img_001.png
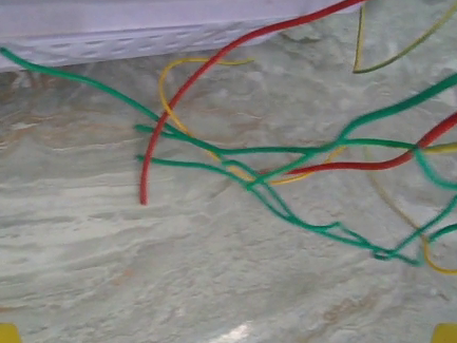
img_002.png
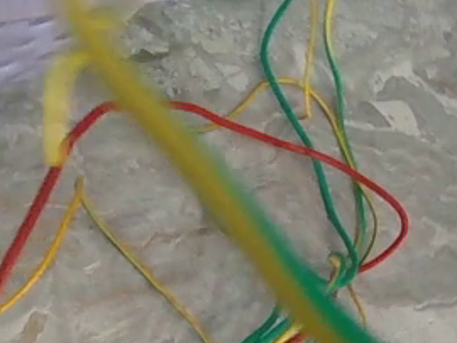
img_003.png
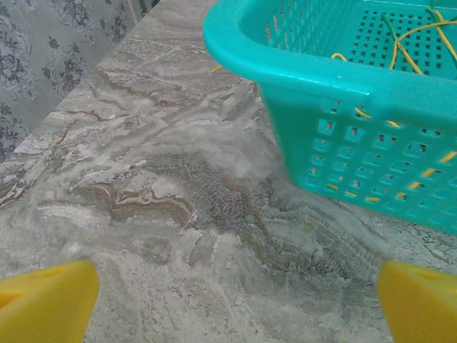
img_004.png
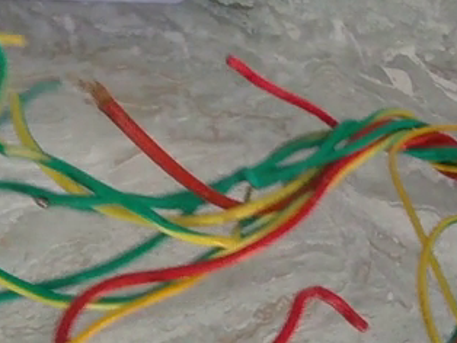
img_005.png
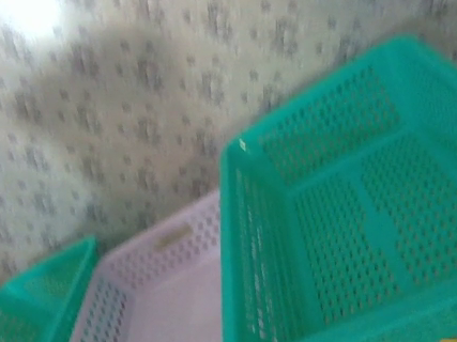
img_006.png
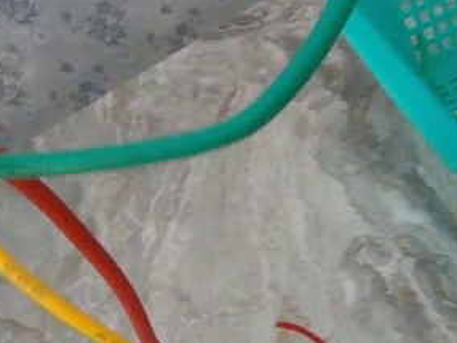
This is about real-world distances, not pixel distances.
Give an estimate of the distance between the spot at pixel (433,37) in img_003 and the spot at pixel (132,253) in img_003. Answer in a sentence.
Measured in 3D, the distance from the spot at pixel (433,37) in img_003 to the spot at pixel (132,253) in img_003 is 32.7 centimeters.
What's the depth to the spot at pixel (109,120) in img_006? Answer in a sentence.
The spot at pixel (109,120) in img_006 has a depth from the camera of 57.0 centimeters.
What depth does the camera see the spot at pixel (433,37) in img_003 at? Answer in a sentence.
The spot at pixel (433,37) in img_003 sits 27.0 centimeters from the camera.
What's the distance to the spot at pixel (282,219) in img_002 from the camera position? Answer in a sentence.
The range from the camera to the spot at pixel (282,219) in img_002 is 28.6 centimeters.
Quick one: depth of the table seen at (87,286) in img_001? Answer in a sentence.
Measured from the camera, the table seen at (87,286) in img_001 is 20.5 centimeters away.
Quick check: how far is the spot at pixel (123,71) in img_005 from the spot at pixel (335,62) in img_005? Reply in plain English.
Straight-line distance, the spot at pixel (123,71) in img_005 to the spot at pixel (335,62) in img_005: 28.2 centimeters.
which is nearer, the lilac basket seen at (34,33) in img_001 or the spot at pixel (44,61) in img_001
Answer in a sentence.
Depth-wise, of the lilac basket seen at (34,33) in img_001 and the spot at pixel (44,61) in img_001, the nearer is the lilac basket seen at (34,33) in img_001.
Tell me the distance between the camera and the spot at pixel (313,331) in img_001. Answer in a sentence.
The distance from the camera to the spot at pixel (313,331) in img_001 is 27.0 centimeters.
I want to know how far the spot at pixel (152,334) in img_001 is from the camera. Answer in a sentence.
From where the picture was taken, the spot at pixel (152,334) in img_001 is about 21.8 centimeters away.
